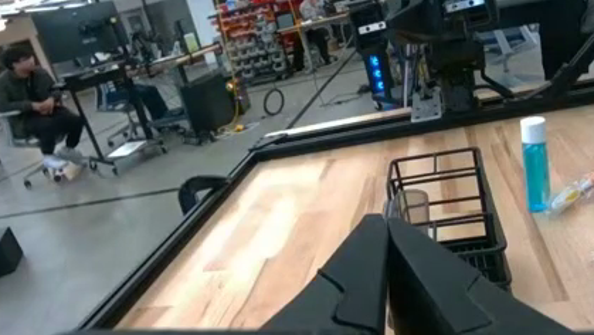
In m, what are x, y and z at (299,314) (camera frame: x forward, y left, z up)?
(0.063, -0.001, -0.020)

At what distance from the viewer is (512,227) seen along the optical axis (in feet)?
1.316

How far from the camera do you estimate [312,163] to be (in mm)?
688

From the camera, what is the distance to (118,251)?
2.321 meters

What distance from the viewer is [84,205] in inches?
122.33

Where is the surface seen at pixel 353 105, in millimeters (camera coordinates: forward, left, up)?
(3406, -430, 462)

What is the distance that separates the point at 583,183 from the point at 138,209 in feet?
8.632

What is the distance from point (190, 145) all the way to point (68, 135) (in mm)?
931

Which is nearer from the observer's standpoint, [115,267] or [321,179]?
[321,179]

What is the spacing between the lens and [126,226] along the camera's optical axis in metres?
2.587

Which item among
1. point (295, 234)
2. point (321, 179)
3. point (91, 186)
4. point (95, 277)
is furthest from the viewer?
point (91, 186)

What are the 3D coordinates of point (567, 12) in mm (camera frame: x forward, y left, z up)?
(832, -527, 302)

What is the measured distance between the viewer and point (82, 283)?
7.030ft

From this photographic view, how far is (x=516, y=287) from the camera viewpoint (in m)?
0.331

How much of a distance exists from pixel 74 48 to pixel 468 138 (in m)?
3.491

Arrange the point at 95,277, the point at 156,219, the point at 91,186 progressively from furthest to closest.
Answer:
the point at 91,186 → the point at 156,219 → the point at 95,277

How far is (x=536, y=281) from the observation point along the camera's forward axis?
32.8 cm

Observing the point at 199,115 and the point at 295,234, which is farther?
the point at 199,115

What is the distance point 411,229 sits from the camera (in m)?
0.095

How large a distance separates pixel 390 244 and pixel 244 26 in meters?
4.773

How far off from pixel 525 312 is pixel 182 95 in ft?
11.944

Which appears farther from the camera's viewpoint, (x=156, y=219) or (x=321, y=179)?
(x=156, y=219)

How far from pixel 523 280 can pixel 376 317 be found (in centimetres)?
32.3
